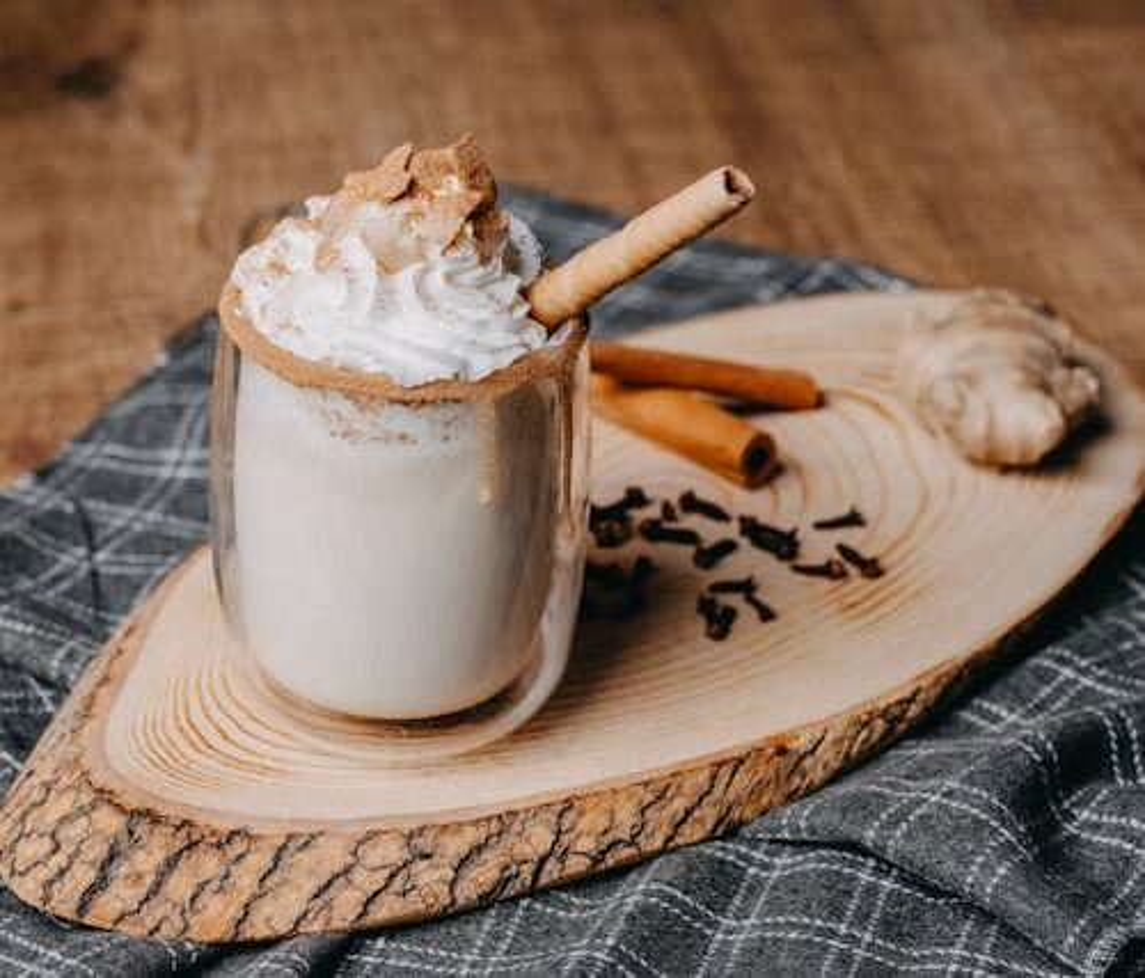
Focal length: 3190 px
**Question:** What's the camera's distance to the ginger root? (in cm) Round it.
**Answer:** About 87 centimeters.

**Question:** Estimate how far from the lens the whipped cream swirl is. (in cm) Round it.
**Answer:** About 72 centimeters.

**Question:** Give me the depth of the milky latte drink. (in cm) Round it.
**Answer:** About 72 centimeters.

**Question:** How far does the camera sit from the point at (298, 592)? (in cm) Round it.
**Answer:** About 76 centimeters.

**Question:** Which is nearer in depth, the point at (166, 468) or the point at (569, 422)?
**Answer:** The point at (569, 422).

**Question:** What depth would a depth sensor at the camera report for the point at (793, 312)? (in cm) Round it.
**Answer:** About 95 centimeters.

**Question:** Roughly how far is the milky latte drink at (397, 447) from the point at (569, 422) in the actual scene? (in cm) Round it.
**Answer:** About 5 centimeters.

